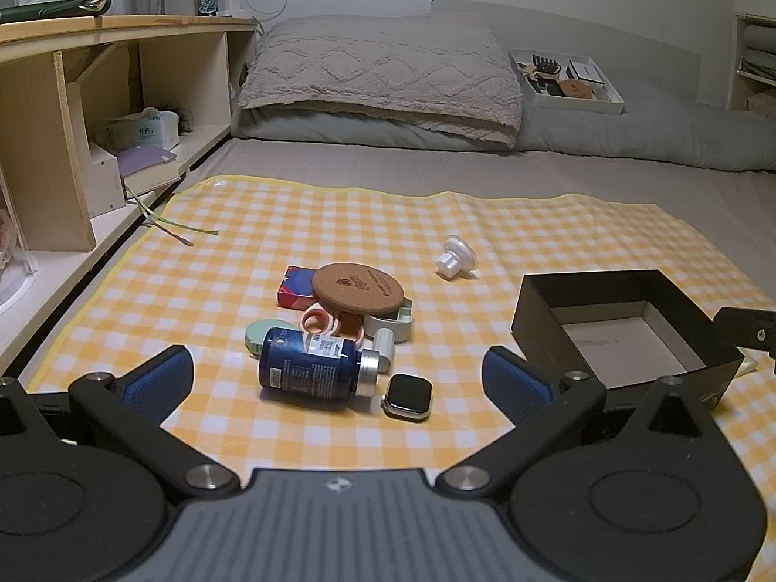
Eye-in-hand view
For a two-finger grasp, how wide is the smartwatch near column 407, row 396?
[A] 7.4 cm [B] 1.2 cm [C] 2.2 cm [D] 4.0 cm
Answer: D
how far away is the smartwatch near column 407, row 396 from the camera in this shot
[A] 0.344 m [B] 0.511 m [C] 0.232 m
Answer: A
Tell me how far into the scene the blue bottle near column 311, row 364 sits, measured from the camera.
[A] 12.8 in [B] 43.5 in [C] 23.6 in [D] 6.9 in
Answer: A
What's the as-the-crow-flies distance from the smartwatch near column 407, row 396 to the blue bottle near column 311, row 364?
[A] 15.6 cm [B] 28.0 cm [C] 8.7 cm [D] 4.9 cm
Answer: C
